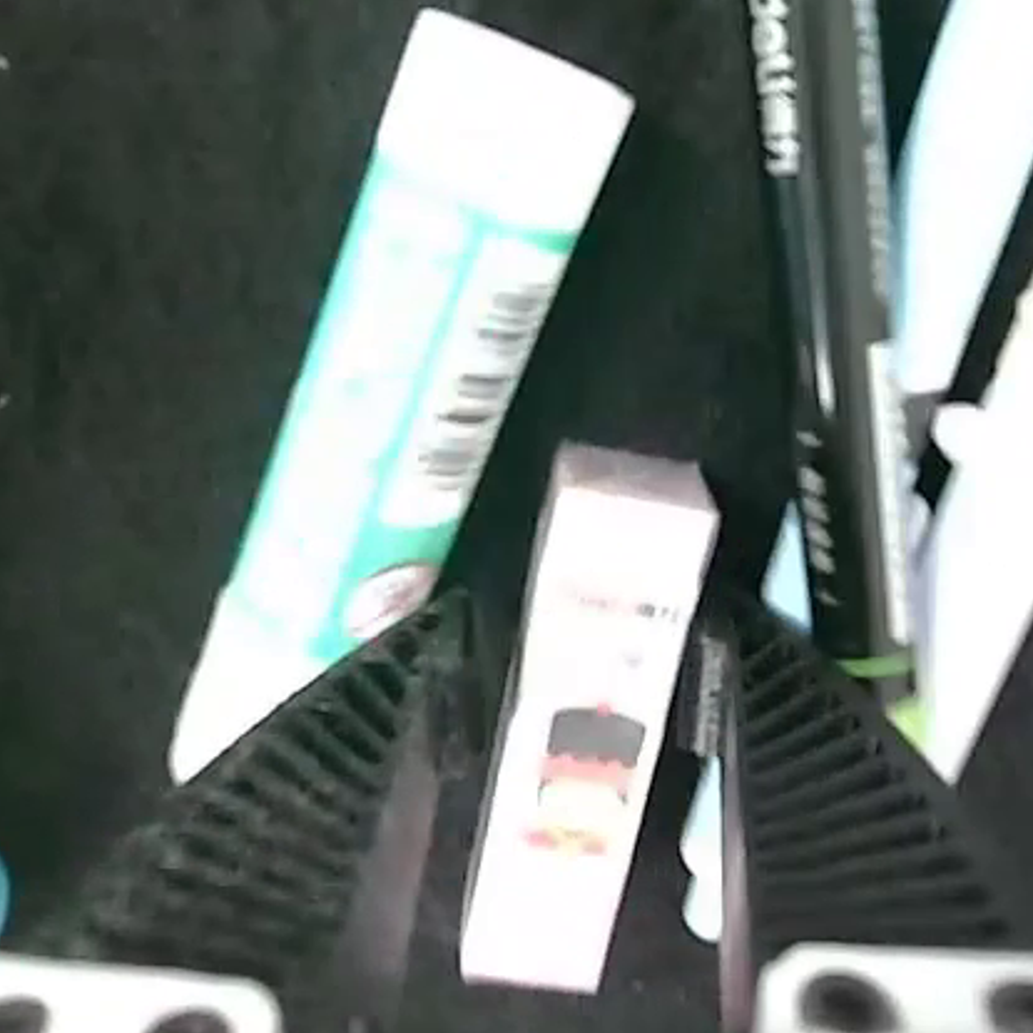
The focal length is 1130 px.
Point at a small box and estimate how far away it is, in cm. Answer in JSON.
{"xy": [631, 521], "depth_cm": 10.8}
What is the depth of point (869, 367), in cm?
10.6
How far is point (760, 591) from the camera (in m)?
0.13
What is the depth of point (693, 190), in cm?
11.2
